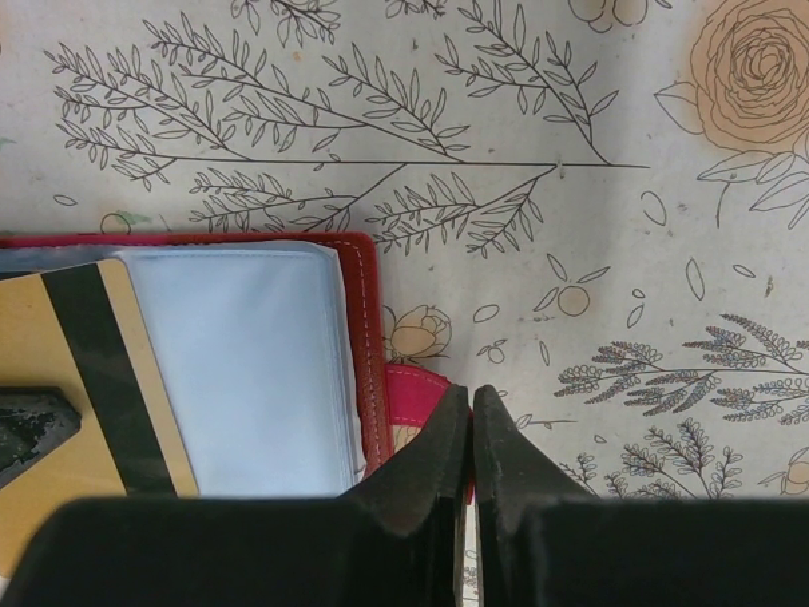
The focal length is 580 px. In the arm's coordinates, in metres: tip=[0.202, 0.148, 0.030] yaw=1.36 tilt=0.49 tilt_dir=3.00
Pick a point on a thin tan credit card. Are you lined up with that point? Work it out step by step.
Thin tan credit card: pixel (46, 328)
Going straight down, the gripper lands at: (476, 353)
Offset right in the picture ≈ -0.114 m
Offset up in the picture ≈ 0.016 m
Picture right, in the arm's axes = (cos(yaw), sin(yaw)) = (cos(1.36), sin(1.36)) = (0.209, 0.978)
Picture up, in the arm's axes = (-sin(yaw), cos(yaw)) = (-0.978, 0.209)
Move = offset right × picture right + offset up × picture up = -0.114 × (0.209, 0.978) + 0.016 × (-0.978, 0.209) = (-0.039, -0.108) m
Goal = tip + move = (0.202, 0.148) + (-0.039, -0.108) = (0.163, 0.040) m
Length of the move = √((-0.039)² + (-0.108)²) = 0.115 m
Lined up (within 0.02 m)? 0.115 ≥ 0.02, so no
